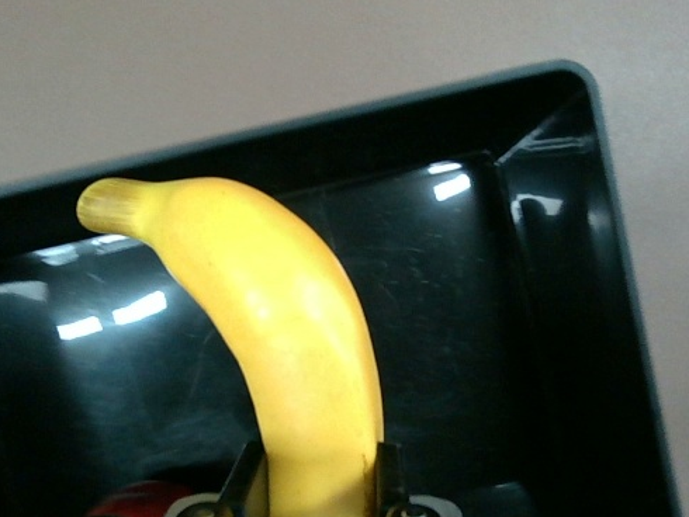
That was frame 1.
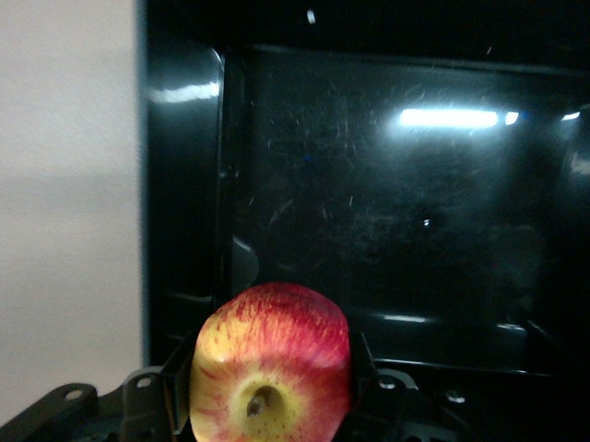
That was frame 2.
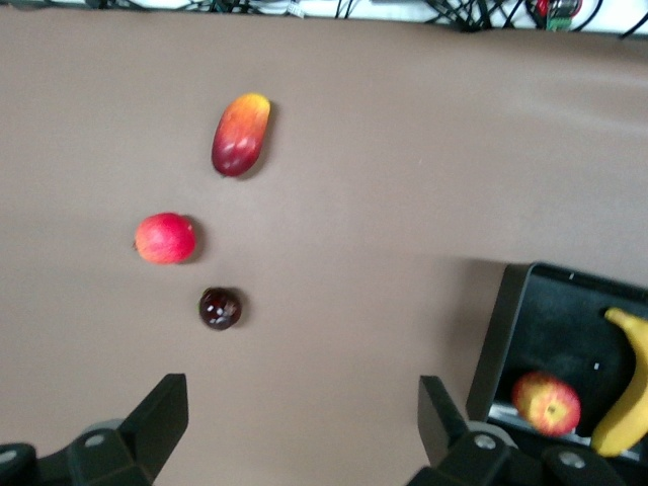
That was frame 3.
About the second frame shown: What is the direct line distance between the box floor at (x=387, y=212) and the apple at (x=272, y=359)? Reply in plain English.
The distance from the box floor at (x=387, y=212) to the apple at (x=272, y=359) is 16.0 centimetres.

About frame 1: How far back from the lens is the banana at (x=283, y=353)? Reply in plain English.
The distance between the lens and the banana at (x=283, y=353) is 13.9 centimetres.

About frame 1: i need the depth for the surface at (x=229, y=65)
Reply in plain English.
Looking through the camera, the surface at (x=229, y=65) is about 29.5 centimetres away.

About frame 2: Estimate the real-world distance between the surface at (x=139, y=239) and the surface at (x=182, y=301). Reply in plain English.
The surface at (x=139, y=239) and the surface at (x=182, y=301) sit about 7.7 centimetres from each other.

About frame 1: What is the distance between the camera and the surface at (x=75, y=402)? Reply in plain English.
The surface at (x=75, y=402) lies at roughly 29.2 centimetres from the camera.

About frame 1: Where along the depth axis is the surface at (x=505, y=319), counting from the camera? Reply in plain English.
The camera's distance to the surface at (x=505, y=319) comes out to 29.0 centimetres.

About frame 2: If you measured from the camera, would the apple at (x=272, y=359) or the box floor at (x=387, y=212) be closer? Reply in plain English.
Depth-wise, of the apple at (x=272, y=359) and the box floor at (x=387, y=212), the nearer is the apple.

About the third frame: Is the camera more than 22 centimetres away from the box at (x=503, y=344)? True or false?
True

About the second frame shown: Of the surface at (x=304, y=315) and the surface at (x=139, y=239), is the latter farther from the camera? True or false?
True

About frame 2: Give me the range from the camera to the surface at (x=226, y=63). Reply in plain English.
The picture puts the surface at (x=226, y=63) at a depth of 23.5 centimetres.

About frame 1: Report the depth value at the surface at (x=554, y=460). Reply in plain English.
The distance between the lens and the surface at (x=554, y=460) is 28.8 centimetres.

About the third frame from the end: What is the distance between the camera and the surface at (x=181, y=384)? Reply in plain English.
The estimated depth of the surface at (x=181, y=384) from the camera is 29.2 centimetres.

